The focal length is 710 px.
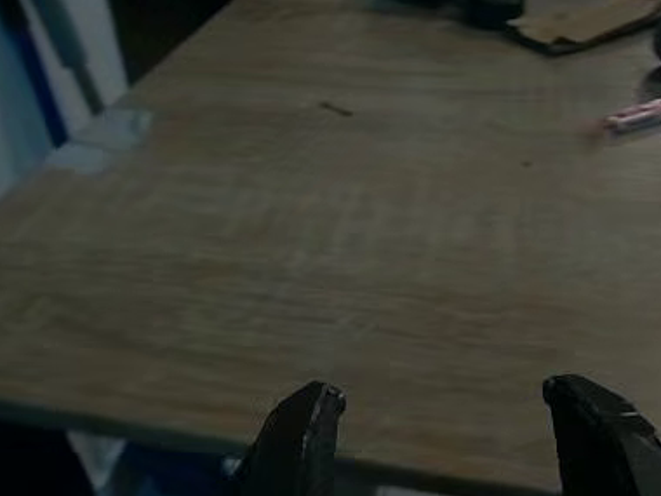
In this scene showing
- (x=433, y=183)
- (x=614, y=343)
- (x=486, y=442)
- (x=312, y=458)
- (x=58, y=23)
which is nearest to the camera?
(x=312, y=458)

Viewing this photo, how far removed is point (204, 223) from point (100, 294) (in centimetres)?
4.9

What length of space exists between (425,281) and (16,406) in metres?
0.127

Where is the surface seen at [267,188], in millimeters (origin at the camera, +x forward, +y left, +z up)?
(290, 25, 23)

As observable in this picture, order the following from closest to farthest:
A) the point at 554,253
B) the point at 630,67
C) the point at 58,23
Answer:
1. the point at 554,253
2. the point at 630,67
3. the point at 58,23

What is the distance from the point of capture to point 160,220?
27.5 centimetres

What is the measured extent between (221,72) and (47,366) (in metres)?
0.223

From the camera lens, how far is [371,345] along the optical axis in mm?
211

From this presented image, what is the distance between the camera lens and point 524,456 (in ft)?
0.569

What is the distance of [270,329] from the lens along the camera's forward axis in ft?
0.722

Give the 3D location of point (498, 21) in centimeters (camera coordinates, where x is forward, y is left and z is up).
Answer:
(42.8, -10.0, 13.4)

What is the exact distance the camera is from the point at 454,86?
0.366 m

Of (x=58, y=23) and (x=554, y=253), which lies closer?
(x=554, y=253)

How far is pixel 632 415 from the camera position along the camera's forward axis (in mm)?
87

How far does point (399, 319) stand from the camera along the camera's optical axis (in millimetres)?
220

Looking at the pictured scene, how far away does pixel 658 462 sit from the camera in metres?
0.077

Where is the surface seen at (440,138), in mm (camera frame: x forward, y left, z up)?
(320, -49, 49)

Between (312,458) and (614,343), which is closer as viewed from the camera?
(312,458)

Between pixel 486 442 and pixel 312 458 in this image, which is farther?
pixel 486 442

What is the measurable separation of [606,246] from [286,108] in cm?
17.2

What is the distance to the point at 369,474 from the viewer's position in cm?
17.5

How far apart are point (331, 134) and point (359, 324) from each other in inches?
5.19

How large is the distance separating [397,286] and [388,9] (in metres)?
0.286
